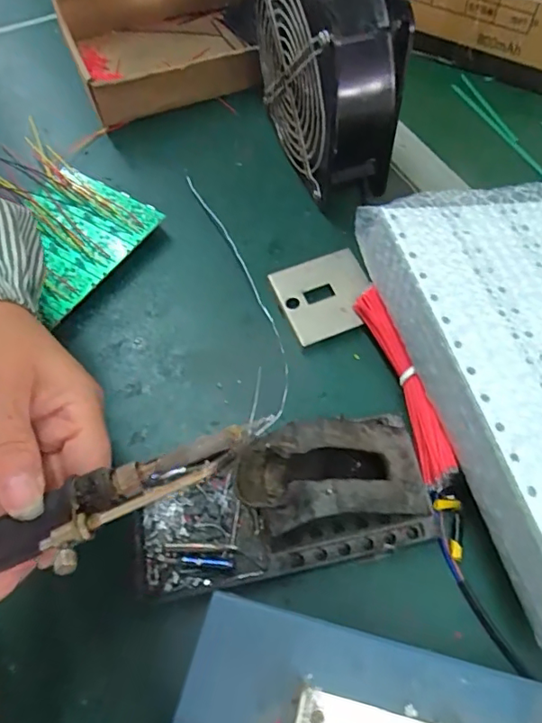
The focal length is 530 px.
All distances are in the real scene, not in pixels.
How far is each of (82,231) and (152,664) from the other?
0.28 metres

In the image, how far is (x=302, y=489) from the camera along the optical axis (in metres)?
0.24

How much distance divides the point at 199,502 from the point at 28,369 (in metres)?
0.12

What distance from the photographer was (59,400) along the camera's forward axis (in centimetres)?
24.9

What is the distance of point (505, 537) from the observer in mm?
250

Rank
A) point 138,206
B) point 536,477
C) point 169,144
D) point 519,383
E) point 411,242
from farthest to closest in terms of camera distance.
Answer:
point 169,144
point 138,206
point 411,242
point 519,383
point 536,477

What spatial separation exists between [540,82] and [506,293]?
12.55 inches

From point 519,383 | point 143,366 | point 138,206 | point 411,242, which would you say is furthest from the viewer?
point 138,206

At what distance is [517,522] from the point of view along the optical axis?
0.784 feet

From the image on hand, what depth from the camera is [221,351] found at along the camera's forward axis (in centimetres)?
36.0

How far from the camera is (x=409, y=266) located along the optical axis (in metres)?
0.30

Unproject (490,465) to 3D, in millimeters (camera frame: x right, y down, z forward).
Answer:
(105, 50, 251)

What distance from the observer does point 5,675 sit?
28.3cm

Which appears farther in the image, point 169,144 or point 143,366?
point 169,144

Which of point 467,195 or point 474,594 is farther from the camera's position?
point 467,195

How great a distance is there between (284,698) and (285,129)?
1.253 ft

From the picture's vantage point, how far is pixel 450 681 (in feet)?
0.67

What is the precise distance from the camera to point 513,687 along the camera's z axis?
20.3 cm

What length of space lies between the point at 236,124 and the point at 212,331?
0.22 meters

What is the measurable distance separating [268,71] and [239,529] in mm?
347

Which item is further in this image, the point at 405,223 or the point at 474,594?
the point at 405,223

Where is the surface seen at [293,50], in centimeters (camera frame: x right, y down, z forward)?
(1.5, -21.0, 34.9)

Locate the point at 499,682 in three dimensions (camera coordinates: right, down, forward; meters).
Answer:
(0.088, 0.122, 0.204)
